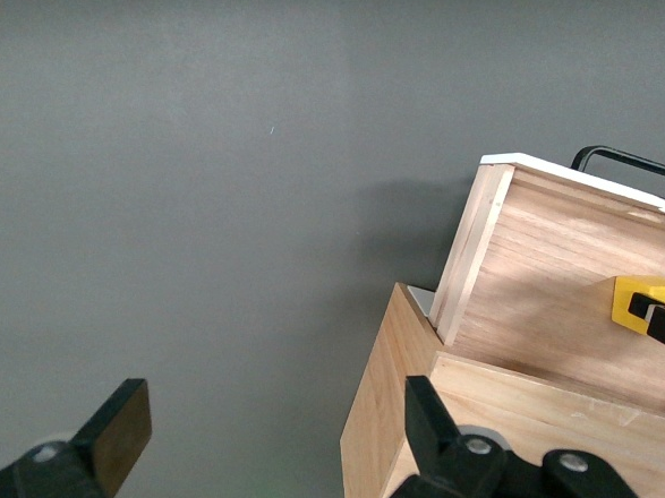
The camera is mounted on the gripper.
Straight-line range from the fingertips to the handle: 15.1 inches.
